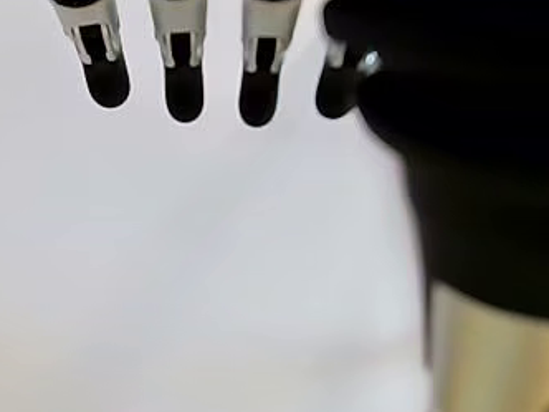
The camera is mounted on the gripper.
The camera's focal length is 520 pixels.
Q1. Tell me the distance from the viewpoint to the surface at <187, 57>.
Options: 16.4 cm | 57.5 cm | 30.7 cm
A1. 16.4 cm

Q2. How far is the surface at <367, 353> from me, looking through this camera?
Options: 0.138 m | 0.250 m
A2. 0.250 m

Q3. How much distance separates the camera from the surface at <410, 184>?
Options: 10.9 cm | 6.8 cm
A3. 6.8 cm

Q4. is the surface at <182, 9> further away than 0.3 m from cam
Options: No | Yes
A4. No

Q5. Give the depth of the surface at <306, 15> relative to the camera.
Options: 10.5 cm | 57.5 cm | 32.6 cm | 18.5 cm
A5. 32.6 cm

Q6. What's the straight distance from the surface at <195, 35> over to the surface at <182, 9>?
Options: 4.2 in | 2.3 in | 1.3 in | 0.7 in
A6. 0.7 in

